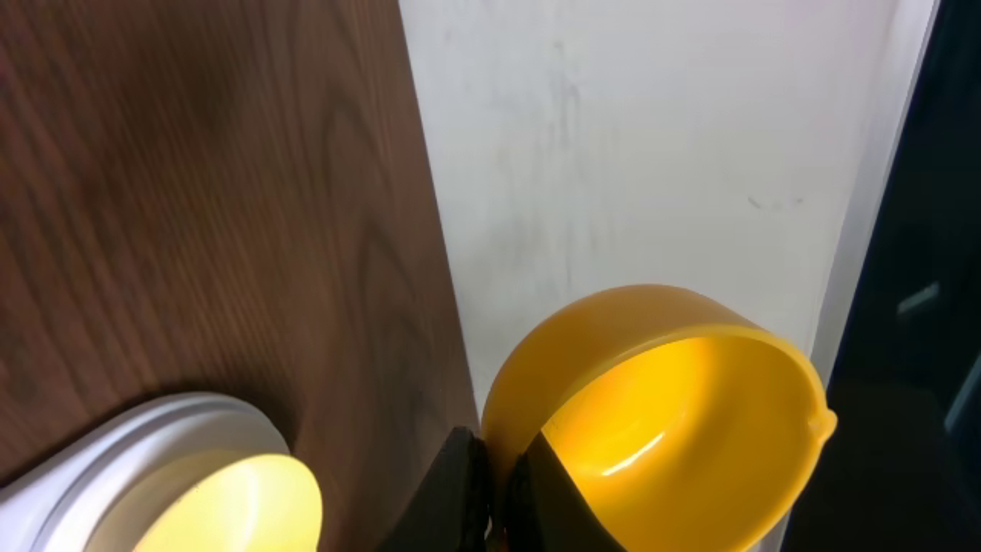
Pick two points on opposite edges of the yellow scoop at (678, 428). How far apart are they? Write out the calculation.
Real span ≈ 6.4 cm
Endpoints: (516, 351), (802, 488)
Apparent span = √((802 - 516)² + (488 - 351)²) = 317 px
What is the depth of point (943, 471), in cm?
57.4
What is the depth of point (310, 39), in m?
0.344
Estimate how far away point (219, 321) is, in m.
0.318
